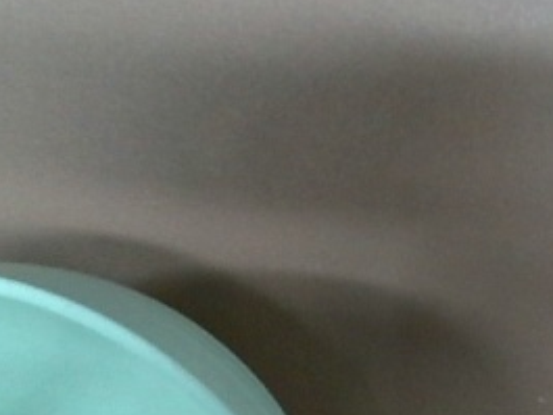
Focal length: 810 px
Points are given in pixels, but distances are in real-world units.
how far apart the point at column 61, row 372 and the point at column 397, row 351 approx. 76 mm
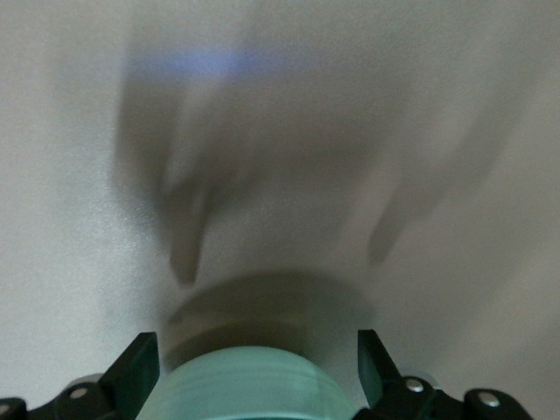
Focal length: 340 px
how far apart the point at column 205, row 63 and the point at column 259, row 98 approx. 22 mm
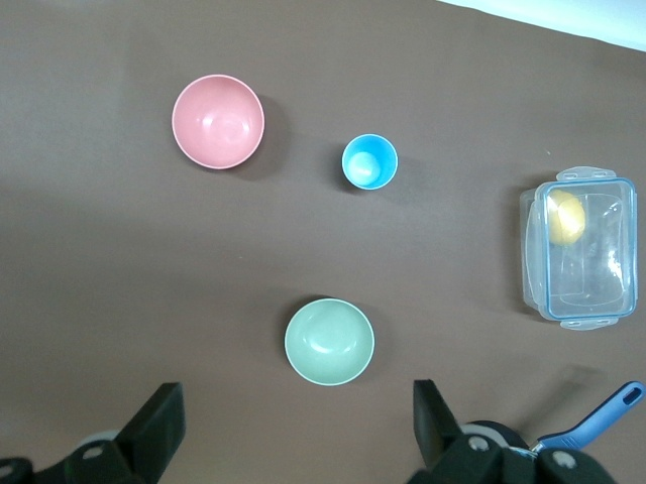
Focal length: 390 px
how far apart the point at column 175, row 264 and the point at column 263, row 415 approx. 291 mm
